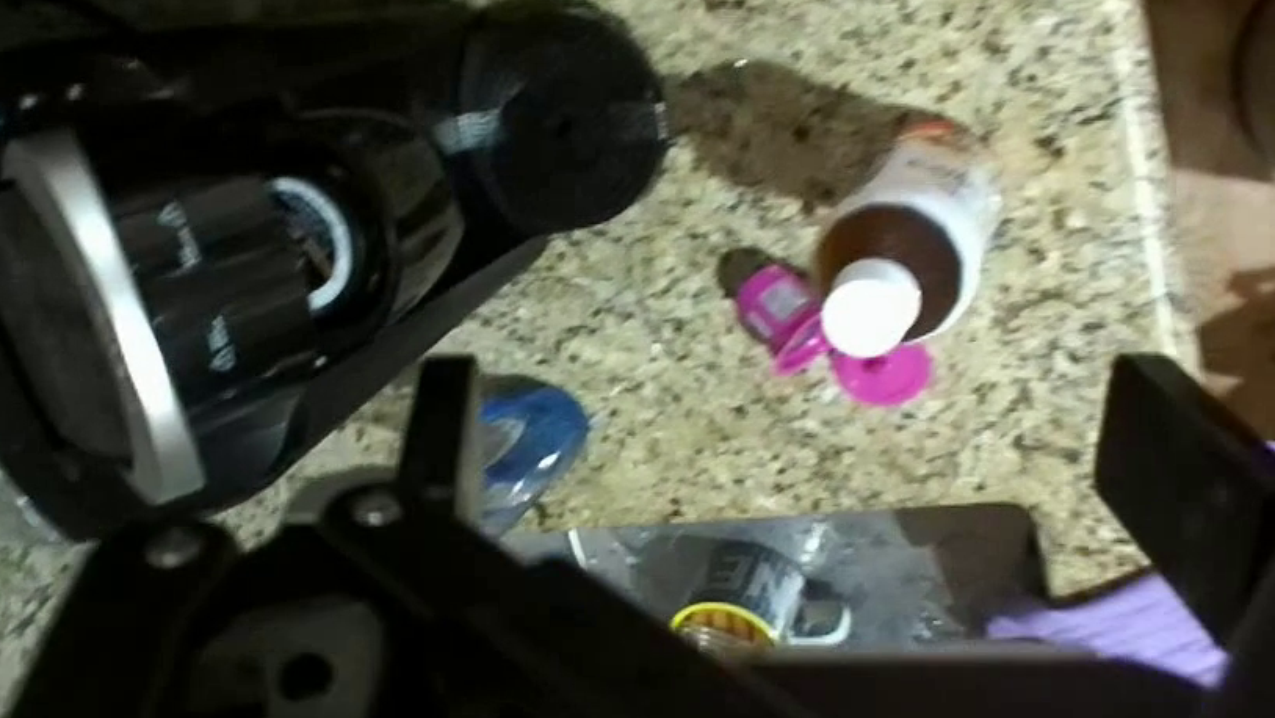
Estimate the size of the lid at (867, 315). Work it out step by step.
True size ≈ 3.9 cm
Opposite edges: (847, 355), (894, 263)
Size in pixels = √((894 - 847)² + (355 - 263)²) = 103 px
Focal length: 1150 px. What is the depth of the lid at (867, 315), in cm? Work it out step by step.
Distance = focal length · true size / size in pixels = 1150 · 3.9 / 103 = 43.5 cm
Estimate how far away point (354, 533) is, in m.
0.111
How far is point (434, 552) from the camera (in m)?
0.108
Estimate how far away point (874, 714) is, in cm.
9.0
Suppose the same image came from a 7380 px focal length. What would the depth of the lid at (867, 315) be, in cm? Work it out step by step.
Distance = focal length · true size / size in pixels = 7380 · 3.9 / 103 = 279.4 cm
